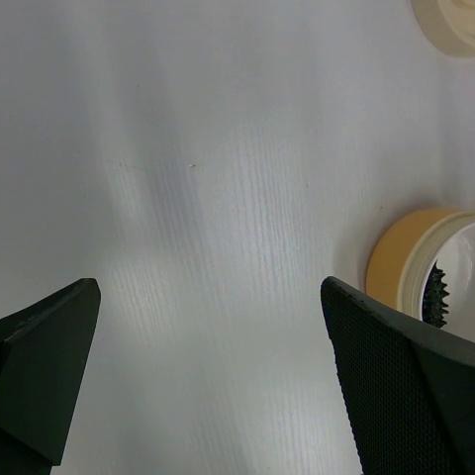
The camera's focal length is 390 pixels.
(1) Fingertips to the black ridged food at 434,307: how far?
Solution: 23.0 cm
